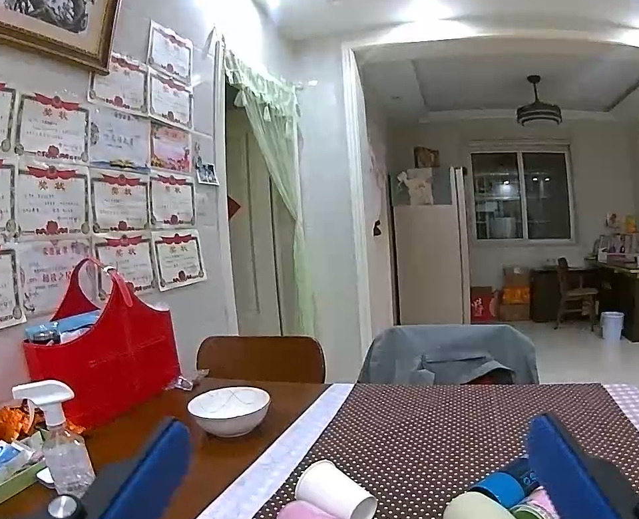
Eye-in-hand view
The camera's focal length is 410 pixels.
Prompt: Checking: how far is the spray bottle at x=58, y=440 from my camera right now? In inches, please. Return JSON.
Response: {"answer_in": 17}

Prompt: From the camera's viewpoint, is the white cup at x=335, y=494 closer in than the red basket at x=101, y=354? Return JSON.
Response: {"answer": true}

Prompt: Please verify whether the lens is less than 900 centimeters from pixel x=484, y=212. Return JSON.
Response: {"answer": true}

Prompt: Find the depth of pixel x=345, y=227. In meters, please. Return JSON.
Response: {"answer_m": 2.63}

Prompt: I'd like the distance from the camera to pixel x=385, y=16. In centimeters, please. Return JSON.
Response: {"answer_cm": 236}

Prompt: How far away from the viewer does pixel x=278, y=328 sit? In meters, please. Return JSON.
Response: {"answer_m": 2.68}

